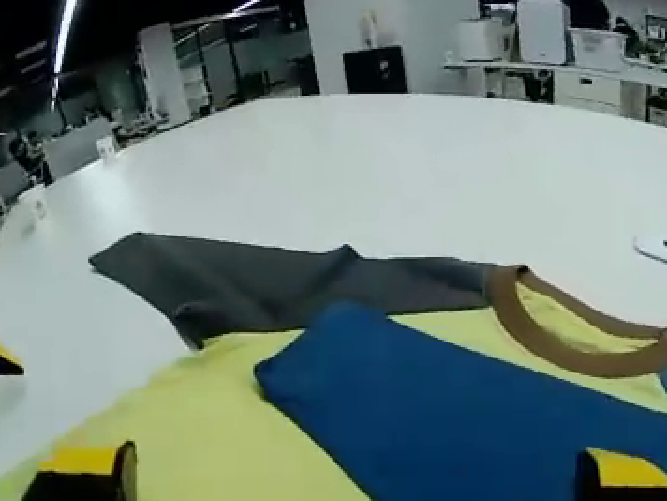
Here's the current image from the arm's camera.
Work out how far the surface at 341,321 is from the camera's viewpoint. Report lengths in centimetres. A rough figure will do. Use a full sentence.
The z-distance from the camera to the surface at 341,321 is 25 cm.

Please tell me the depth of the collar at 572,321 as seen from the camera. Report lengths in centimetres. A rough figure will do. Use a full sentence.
From where the picture was taken, the collar at 572,321 is about 21 cm away.

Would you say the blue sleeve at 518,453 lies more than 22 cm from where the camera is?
No.

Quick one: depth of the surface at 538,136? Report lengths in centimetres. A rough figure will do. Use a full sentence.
Looking through the camera, the surface at 538,136 is about 56 cm away.

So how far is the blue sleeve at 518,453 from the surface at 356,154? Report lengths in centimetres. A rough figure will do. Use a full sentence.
The direct distance between the blue sleeve at 518,453 and the surface at 356,154 works out to 51 cm.

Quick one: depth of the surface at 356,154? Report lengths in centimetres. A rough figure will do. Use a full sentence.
The surface at 356,154 is at a depth of 59 cm.

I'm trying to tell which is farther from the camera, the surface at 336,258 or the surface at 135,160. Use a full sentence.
Of the surface at 336,258 and the surface at 135,160, the camera is farther from the surface at 135,160.

